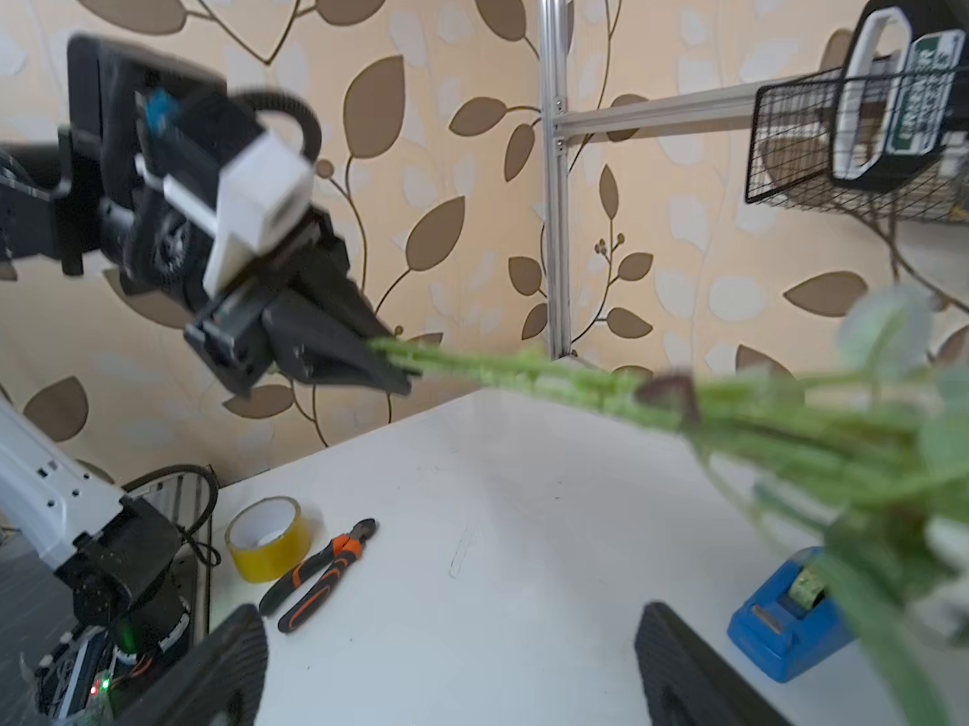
Is the blue tape dispenser at a distance of less than 100 centimeters from the tips of the gripper fingers? (Y/N)
Y

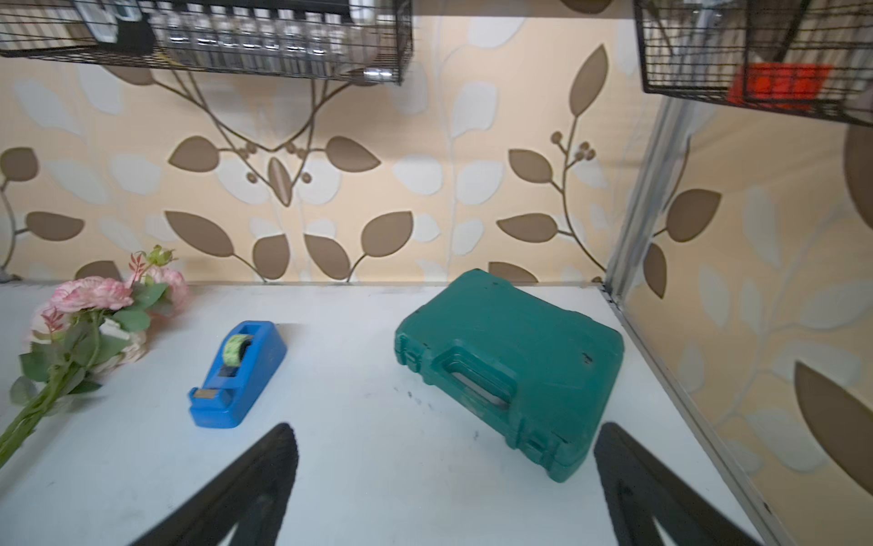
Is the blue tape dispenser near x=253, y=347 at a distance of less than 25 centimeters from the tips of the gripper fingers? (Y/N)
N

